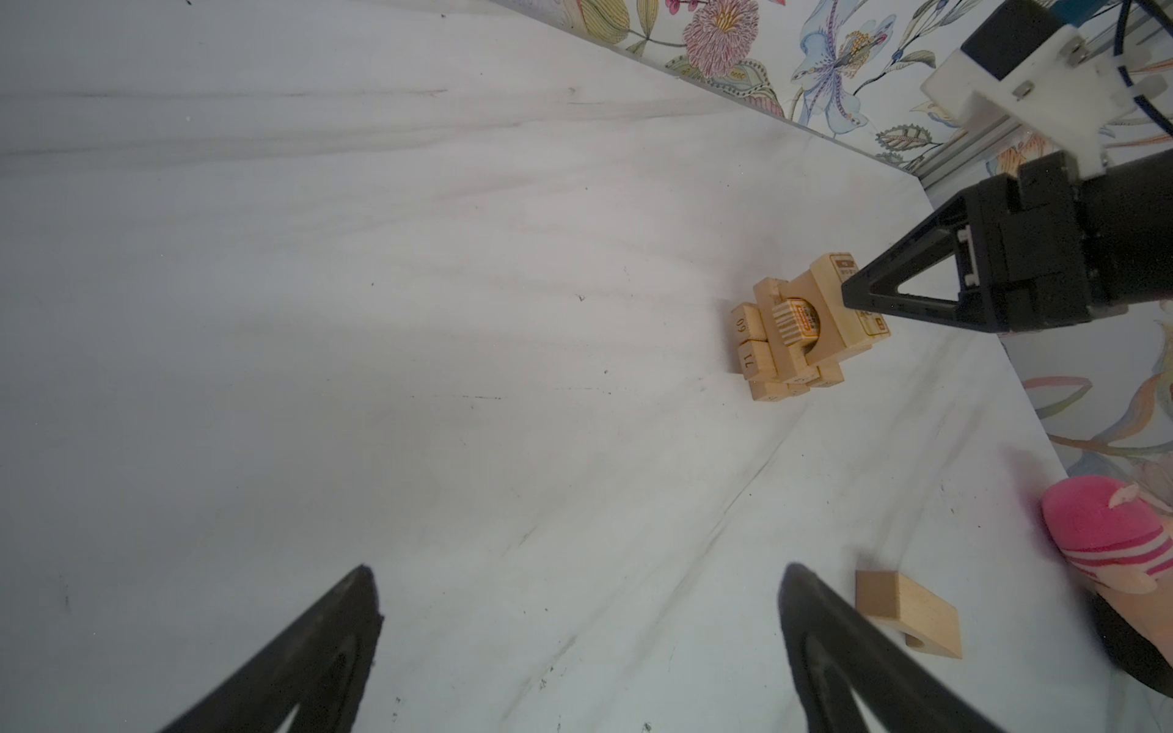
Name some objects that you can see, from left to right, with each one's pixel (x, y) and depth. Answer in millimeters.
1. wooden block: [746, 319]; 308 mm
2. wooden block: [756, 361]; 296 mm
3. wooden block: [760, 391]; 314 mm
4. wooden block: [792, 365]; 289 mm
5. wooden block: [796, 320]; 283 mm
6. wooden block: [830, 374]; 299 mm
7. wooden block: [930, 625]; 268 mm

